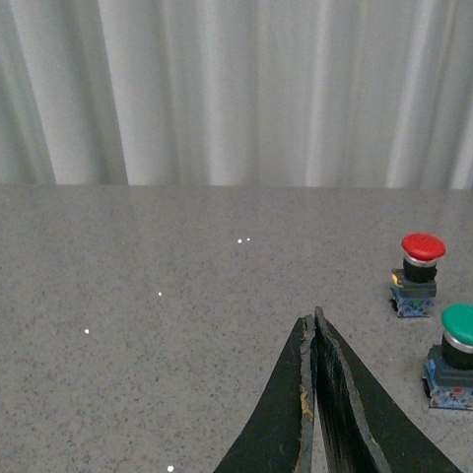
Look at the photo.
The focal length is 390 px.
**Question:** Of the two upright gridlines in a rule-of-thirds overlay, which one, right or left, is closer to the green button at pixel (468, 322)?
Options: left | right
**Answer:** right

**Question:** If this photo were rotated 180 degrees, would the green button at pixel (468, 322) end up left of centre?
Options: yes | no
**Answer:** yes

